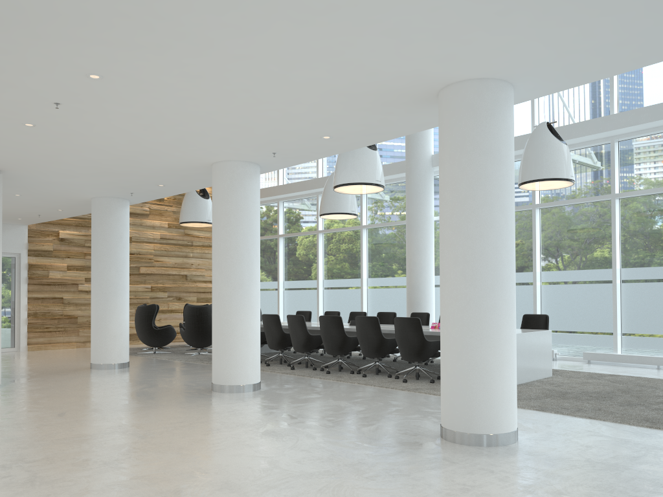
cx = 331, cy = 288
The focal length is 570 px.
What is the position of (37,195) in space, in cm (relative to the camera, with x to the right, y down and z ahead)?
(-518, -164, 1013)

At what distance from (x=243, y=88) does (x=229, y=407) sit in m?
3.51

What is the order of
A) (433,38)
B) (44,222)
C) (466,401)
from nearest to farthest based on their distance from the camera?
1. (433,38)
2. (466,401)
3. (44,222)

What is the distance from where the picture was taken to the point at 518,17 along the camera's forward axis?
3.81 meters

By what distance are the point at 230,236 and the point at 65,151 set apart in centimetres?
229

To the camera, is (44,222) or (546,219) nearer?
(546,219)

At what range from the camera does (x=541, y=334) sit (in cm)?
876

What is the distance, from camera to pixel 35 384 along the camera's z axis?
845 cm

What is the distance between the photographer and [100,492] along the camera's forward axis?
3.68 m

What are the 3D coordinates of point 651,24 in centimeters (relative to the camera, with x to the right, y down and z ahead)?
(218, -180, 391)

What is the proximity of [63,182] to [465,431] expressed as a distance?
738cm

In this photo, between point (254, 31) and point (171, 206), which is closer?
point (254, 31)

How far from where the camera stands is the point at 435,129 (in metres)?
13.9

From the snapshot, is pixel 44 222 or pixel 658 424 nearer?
pixel 658 424

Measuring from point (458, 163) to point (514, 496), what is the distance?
8.94 feet

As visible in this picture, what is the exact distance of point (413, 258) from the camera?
13.2 metres

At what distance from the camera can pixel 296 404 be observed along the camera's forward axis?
674 cm

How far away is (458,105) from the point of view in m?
4.92

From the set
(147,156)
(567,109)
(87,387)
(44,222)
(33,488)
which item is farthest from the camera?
(44,222)

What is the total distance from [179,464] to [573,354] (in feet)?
30.6

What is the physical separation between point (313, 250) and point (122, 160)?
30.5ft

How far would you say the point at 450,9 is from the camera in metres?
3.70

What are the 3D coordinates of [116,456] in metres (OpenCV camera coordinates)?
(-1.70, 1.33, 4.54)
